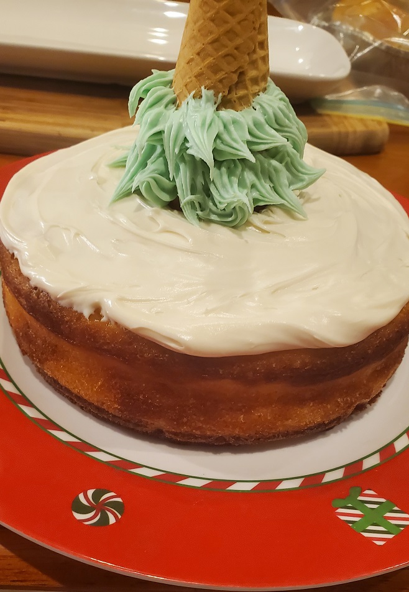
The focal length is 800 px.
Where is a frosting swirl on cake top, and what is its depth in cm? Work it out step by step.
Location: (215, 152)
Opposite edges: (135, 141), (321, 169)
Size in pixels = sqrt((321 - 135)**2 + (169 - 141)**2) = 188 px
Actual size ~ 10.0 cm
Distance from the camera = focal length * actual size / size in pixels = 800 * 10.0 / 188 = 42.6 cm
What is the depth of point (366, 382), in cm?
41.8
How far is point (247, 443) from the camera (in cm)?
40.3
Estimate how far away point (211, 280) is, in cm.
38.6
